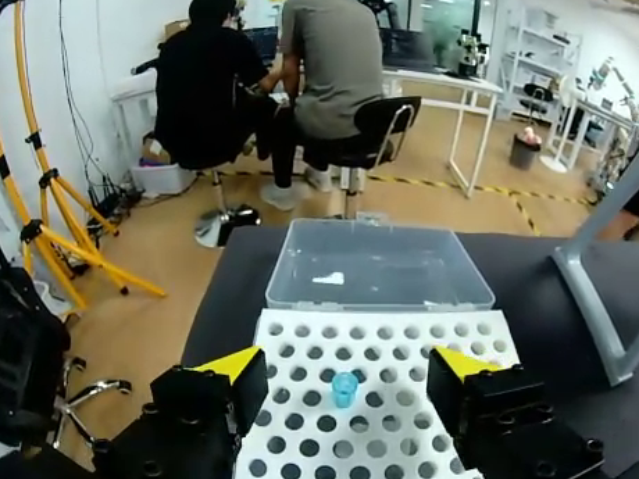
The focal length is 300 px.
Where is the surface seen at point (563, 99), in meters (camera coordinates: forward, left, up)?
(1.831, -2.260, 1.353)

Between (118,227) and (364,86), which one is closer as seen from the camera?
(364,86)

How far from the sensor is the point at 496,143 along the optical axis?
2.491m

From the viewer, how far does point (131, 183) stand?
184.4 cm

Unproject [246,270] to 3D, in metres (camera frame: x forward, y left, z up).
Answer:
(0.258, 0.065, -0.027)

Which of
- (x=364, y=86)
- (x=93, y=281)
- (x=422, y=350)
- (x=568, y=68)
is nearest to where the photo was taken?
(x=422, y=350)

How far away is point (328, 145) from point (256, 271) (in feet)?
2.807

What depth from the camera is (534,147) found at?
1873mm

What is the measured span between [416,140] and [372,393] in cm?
261.0

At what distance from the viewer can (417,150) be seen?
88.27 inches

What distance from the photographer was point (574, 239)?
0.219 metres

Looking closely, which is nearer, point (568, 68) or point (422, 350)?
point (422, 350)

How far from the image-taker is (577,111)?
7.653ft

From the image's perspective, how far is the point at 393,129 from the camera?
0.918 m

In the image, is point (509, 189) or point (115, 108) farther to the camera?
point (509, 189)

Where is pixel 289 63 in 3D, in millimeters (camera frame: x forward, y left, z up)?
(981, 127, 672)

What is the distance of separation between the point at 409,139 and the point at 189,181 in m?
1.837

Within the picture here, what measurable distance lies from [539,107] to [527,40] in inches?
73.47

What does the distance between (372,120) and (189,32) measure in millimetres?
830

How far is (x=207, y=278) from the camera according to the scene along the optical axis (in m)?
1.271

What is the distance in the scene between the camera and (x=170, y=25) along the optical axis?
5.864 ft

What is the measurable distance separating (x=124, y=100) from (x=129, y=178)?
64.4 centimetres

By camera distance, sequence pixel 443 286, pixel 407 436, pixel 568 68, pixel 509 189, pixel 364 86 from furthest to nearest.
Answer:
pixel 568 68 → pixel 509 189 → pixel 364 86 → pixel 443 286 → pixel 407 436
